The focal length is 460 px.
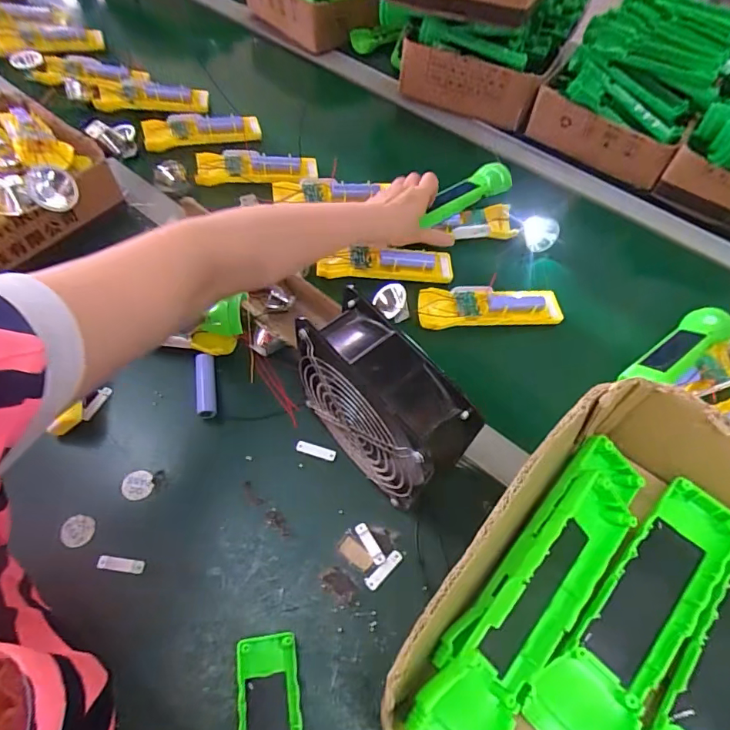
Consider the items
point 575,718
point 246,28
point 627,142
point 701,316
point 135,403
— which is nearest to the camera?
point 575,718

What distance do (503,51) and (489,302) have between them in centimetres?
43.0

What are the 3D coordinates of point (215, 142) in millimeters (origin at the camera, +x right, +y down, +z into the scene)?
(-214, -317, 662)

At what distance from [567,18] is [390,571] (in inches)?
33.94

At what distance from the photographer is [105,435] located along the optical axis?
44.9 cm

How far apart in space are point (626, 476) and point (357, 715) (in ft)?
0.851

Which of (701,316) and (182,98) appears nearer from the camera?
(701,316)

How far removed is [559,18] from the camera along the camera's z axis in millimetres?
741

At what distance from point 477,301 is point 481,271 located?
12.4 cm

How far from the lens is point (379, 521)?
1.350ft

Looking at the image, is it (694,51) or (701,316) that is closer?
(701,316)

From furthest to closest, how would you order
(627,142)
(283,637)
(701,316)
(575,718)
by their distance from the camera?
(627,142)
(701,316)
(283,637)
(575,718)

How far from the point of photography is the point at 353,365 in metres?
0.319

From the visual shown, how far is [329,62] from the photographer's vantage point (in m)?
0.823

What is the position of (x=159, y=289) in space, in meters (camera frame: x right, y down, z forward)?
(-0.146, -0.054, 0.330)

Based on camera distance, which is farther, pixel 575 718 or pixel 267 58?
pixel 267 58

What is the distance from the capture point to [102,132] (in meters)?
0.544

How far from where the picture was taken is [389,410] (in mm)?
303

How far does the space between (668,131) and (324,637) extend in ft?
2.378

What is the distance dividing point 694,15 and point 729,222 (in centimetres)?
35.4

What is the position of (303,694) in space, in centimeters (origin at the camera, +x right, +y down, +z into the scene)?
(-4.6, 24.8, 34.7)

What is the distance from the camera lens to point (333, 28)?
0.830m

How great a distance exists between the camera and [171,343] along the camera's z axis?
470mm
